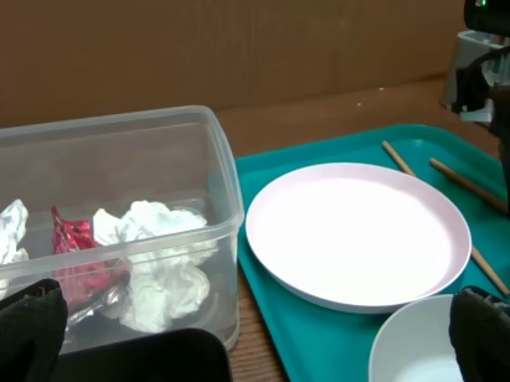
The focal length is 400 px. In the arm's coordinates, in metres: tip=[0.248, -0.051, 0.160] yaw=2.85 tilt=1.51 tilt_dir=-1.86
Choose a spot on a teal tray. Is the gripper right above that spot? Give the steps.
Teal tray: at (322, 336)
Spot straight below the gripper: below the image
Error right in the image: about 0.038 m
Error up in the image: about 0.113 m
Image right, in the arm's axes = (cos(yaw), sin(yaw)) = (cos(2.85), sin(2.85)) = (-0.958, 0.287)
Image up, in the arm's axes = (-sin(yaw), cos(yaw)) = (-0.287, -0.958)
Move = error right * image right + error up * image up = 0.038 * (-0.958, 0.287) + 0.113 * (-0.287, -0.958) = (-0.069, -0.097) m
Target = tip + move = (0.248, -0.051) + (-0.069, -0.097) = (0.179, -0.148) m
Distance to move = sqrt((-0.069)^2 + (-0.097)^2) = 0.119 m
Lined up (within 0.02 m)? 0.119 >= 0.02, so no
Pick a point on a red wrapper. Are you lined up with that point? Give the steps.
Red wrapper: at (87, 280)
Spot straight below the gripper: below the image
Error right in the image: about -0.098 m
Error up in the image: about 0.094 m
Image right, in the arm's axes = (cos(yaw), sin(yaw)) = (cos(2.85), sin(2.85)) = (-0.958, 0.287)
Image up, in the arm's axes = (-sin(yaw), cos(yaw)) = (-0.287, -0.958)
Move = error right * image right + error up * image up = -0.098 * (-0.958, 0.287) + 0.094 * (-0.287, -0.958) = (0.067, -0.118) m
Target = tip + move = (0.248, -0.051) + (0.067, -0.118) = (0.315, -0.169) m
Distance to move = sqrt(0.067^2 + (-0.118)^2) = 0.136 m
Lined up (within 0.02 m)? 0.136 >= 0.02, so no
